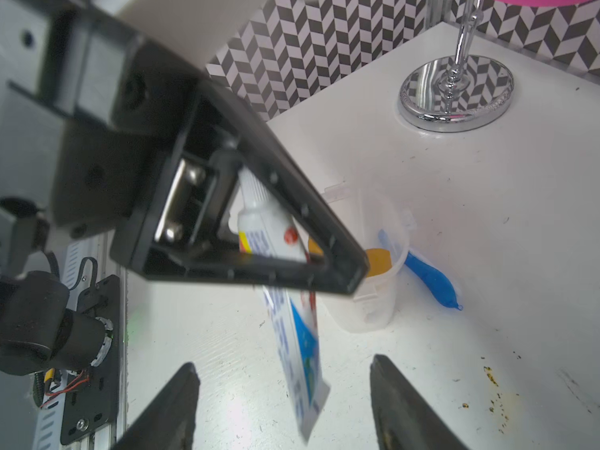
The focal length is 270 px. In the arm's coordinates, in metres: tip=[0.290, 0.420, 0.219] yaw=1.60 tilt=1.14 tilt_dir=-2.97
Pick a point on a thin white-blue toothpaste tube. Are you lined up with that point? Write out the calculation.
Thin white-blue toothpaste tube: pixel (296, 335)
Where the gripper would land, going straight down: (331, 417)
Gap right in the picture ≈ 0.007 m (as if seen from straight overhead; perspective puts the point's pixel left of the landing spot)
Gap up in the picture ≈ 0.016 m
Picture right, in the arm's axes = (cos(yaw), sin(yaw)) = (cos(1.60), sin(1.60)) = (-0.029, 1.000)
Picture up, in the arm's axes = (-sin(yaw), cos(yaw)) = (-1.000, -0.029)
Move = gap right * picture right + gap up * picture up = 0.007 * (-0.029, 1.000) + 0.016 * (-1.000, -0.029) = (-0.016, 0.007) m
New position = tip + move = (0.290, 0.420) + (-0.016, 0.007) = (0.274, 0.427) m
Length of the move = sqrt((-0.016)^2 + 0.007^2) = 0.017 m
Lined up (within 0.02 m)? 0.017 < 0.02, so yes
